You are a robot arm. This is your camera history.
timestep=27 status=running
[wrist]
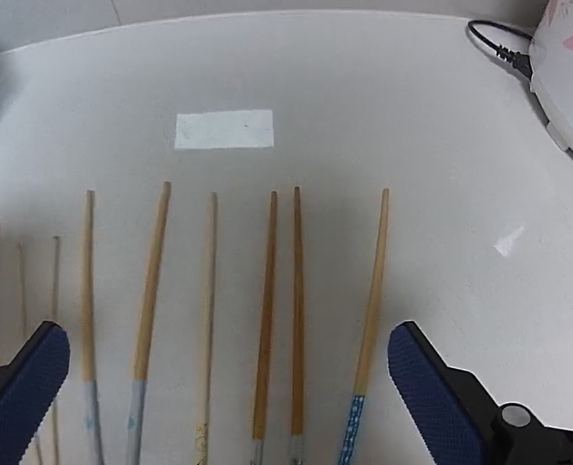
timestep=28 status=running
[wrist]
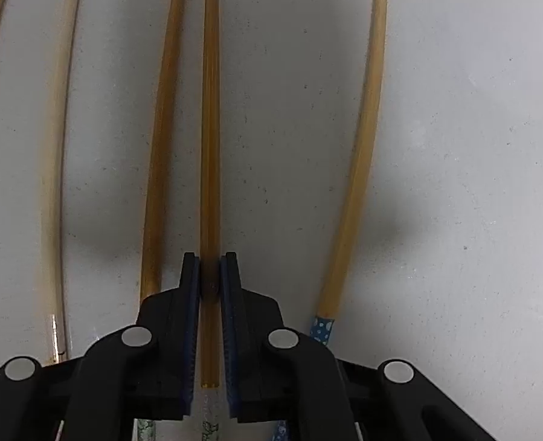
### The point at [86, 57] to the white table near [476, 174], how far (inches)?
7 inches.

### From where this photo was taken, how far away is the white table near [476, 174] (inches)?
6 inches.

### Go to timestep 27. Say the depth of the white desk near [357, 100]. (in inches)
15 inches.

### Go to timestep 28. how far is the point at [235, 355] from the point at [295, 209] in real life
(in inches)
3 inches.

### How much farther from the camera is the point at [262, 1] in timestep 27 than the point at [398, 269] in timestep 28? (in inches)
11 inches.

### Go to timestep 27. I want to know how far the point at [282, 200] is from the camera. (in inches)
13 inches.

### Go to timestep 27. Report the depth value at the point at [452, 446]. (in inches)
3 inches.

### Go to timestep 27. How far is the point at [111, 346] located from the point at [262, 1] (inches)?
16 inches.

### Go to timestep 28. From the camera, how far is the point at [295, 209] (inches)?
6 inches.

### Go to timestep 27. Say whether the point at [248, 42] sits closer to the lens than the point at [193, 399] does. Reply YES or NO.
NO.

